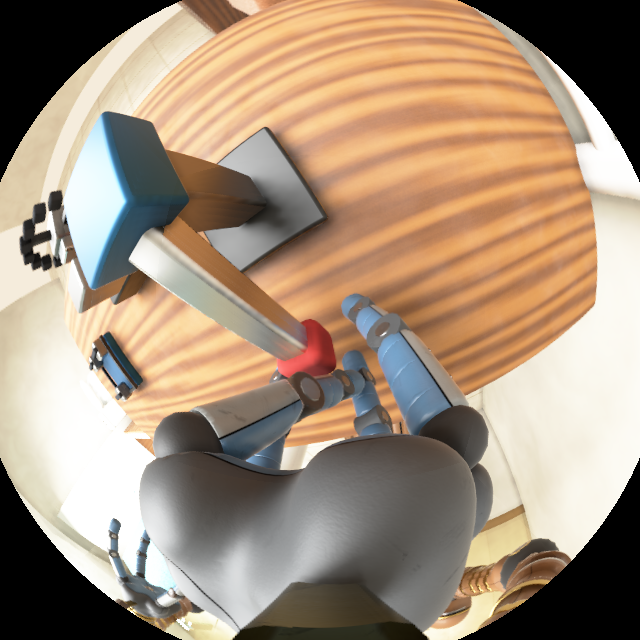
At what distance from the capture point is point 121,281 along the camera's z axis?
161mm

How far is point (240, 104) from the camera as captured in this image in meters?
0.122

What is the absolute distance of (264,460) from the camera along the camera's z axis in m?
0.105

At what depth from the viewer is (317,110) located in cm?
12.5

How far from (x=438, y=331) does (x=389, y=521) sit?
8.89 inches

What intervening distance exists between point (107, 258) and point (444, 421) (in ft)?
0.384

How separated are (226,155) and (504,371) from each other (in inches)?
17.00

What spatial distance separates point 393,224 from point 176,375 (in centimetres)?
39.2

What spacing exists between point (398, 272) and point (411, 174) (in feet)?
0.314

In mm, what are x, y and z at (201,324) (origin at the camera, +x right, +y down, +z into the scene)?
(-154, 6, 243)

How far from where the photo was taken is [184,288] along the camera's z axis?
7.4cm

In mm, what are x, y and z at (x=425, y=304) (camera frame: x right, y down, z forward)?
(108, -16, 197)

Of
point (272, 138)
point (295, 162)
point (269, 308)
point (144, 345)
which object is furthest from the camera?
point (144, 345)

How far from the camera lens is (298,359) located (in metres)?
0.129

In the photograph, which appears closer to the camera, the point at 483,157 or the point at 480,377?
the point at 483,157

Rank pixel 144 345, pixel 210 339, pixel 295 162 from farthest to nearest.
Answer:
pixel 144 345 > pixel 210 339 > pixel 295 162

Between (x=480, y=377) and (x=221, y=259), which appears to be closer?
(x=221, y=259)

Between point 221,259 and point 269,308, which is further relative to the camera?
point 269,308

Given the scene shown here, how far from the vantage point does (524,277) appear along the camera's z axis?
0.161m

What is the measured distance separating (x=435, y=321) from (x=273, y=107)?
0.279 meters

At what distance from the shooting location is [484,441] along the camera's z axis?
3.8 cm

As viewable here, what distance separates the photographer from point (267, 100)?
12.0 cm

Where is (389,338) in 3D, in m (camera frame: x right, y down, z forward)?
(0.031, 0.008, 0.090)
